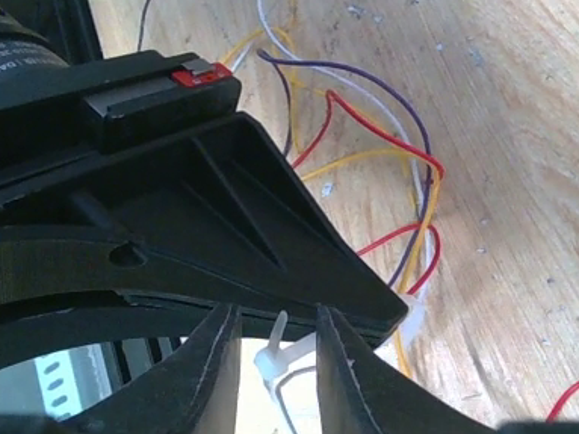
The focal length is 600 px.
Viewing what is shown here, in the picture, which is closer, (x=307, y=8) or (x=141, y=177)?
(x=141, y=177)

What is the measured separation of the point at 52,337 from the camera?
6.16 inches

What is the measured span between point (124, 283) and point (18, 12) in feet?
1.004

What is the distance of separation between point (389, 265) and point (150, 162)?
12.2cm

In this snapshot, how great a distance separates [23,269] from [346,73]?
0.578ft

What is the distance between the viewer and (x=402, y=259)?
245mm

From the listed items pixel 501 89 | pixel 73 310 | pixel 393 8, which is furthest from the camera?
pixel 393 8

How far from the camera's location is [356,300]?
0.166 meters

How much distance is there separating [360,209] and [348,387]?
173 mm

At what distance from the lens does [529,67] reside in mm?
221

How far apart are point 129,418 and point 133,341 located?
275mm

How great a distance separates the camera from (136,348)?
1.108 ft

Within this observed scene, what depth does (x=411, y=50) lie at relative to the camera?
250mm

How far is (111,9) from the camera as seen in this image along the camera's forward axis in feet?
1.251

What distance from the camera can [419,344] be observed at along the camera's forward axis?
237mm

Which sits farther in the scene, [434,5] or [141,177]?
[434,5]

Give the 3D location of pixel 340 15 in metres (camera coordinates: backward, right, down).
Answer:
(-0.274, 0.023, -0.091)

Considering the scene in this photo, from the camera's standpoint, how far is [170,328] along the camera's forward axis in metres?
0.167

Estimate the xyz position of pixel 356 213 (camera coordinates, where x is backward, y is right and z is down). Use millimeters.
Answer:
(-260, 29, -1)

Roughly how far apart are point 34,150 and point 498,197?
161mm

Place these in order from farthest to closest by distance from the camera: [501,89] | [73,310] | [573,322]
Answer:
[501,89]
[573,322]
[73,310]

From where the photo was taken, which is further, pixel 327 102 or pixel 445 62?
pixel 327 102

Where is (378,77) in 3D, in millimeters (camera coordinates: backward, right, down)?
(-259, 38, -60)
